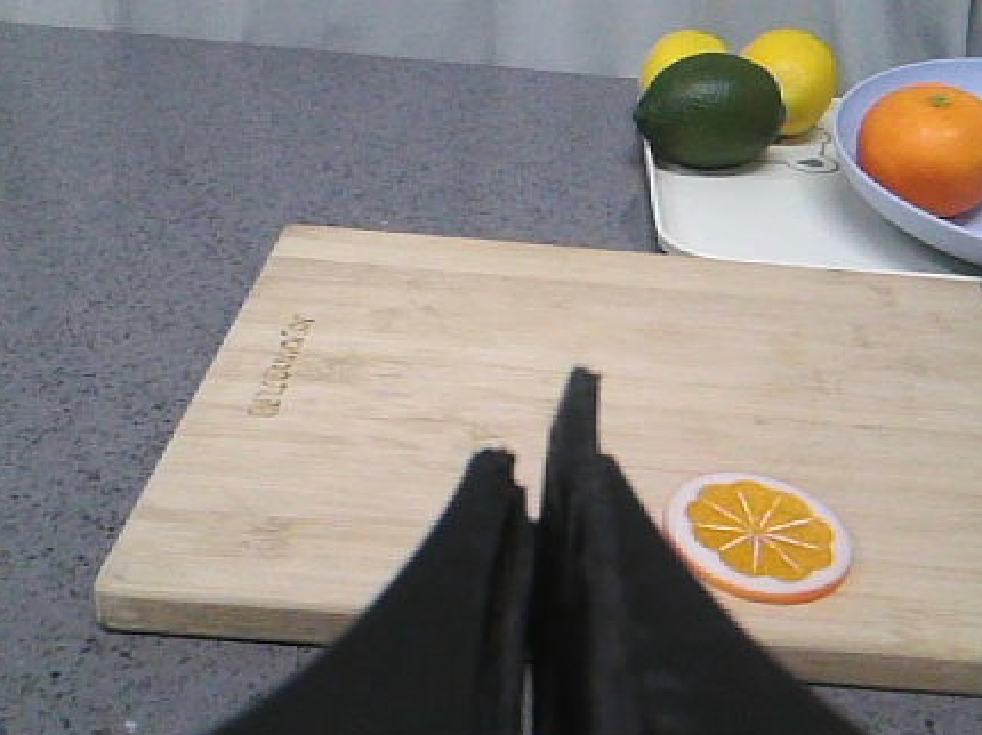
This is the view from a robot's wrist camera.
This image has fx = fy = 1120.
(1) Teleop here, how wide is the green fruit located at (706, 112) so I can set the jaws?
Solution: 8.5cm
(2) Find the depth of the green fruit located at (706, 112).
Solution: About 63.6cm from the camera.
